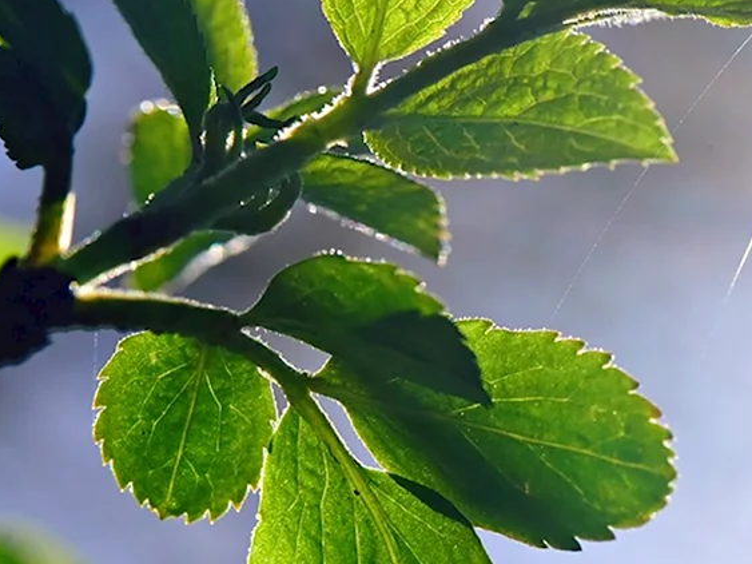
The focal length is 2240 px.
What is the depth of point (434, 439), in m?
0.153
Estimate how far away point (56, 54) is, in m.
0.161
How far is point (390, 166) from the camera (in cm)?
15.7
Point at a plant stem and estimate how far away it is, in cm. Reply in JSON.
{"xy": [287, 153], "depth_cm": 15.1}
